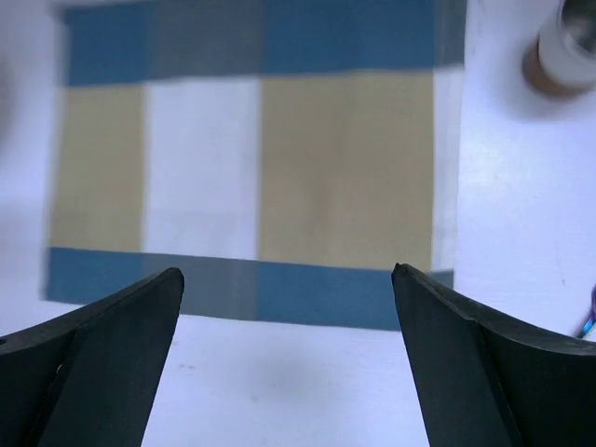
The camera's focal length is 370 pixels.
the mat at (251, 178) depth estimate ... 15.8 inches
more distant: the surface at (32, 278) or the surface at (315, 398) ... the surface at (32, 278)
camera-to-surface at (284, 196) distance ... 15.5 inches
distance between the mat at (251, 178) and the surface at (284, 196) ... 1.7 inches
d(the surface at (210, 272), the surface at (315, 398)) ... 6.8 inches
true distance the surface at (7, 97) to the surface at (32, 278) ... 9.5 inches
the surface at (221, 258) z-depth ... 15.9 inches
